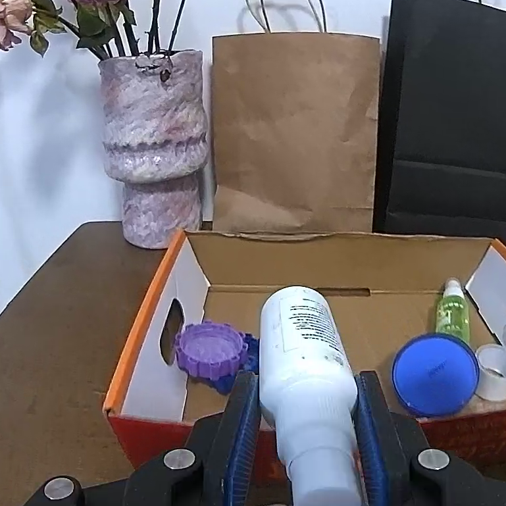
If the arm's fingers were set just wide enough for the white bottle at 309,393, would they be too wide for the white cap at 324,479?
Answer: yes
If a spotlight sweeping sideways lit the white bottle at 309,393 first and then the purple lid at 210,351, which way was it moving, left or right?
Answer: left
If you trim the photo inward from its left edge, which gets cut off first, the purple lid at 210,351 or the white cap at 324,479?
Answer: the purple lid
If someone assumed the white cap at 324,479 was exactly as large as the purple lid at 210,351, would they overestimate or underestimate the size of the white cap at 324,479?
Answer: overestimate
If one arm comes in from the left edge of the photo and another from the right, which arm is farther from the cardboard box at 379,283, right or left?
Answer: left
